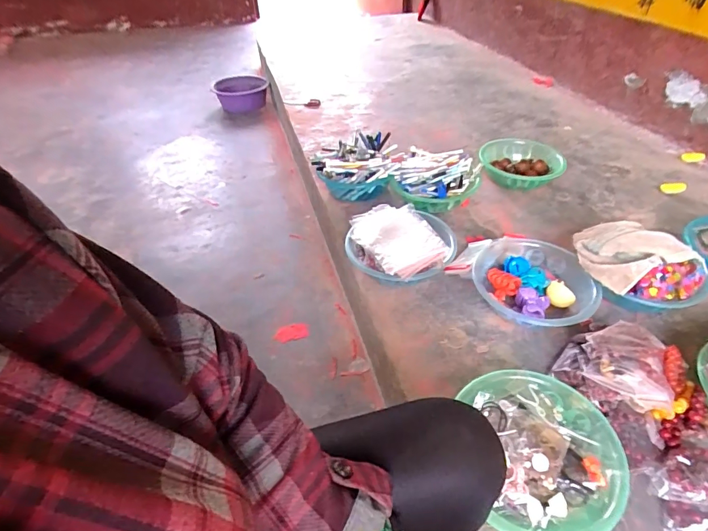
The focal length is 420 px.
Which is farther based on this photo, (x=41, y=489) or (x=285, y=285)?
(x=285, y=285)

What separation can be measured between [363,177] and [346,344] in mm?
425

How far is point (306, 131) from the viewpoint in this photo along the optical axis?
161.8cm

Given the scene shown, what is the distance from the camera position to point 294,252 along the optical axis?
4.395ft

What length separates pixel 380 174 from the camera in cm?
107.7

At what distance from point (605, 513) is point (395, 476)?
1.050 ft

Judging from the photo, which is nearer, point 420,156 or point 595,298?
point 595,298

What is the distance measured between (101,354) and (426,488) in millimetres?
307

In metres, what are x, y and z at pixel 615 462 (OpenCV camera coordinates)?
(0.371, 0.278, 0.575)

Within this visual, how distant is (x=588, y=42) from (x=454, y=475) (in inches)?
65.74

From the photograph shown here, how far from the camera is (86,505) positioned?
0.539 ft

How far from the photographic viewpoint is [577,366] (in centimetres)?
70.5

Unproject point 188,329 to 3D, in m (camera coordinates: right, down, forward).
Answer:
(-0.106, 0.041, 0.276)

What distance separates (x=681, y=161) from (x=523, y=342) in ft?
3.19

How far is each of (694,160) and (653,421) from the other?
40.04 inches

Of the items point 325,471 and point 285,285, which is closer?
point 325,471

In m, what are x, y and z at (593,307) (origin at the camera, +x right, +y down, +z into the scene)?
(0.437, 0.077, 0.743)

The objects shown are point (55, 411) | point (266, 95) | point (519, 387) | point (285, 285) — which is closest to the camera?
point (55, 411)

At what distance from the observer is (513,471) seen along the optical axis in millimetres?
536

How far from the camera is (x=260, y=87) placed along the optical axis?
2.17 m

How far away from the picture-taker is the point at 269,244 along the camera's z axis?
1.41 m

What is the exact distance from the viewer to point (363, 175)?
42.46 inches

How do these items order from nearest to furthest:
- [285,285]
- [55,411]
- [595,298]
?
[55,411]
[595,298]
[285,285]
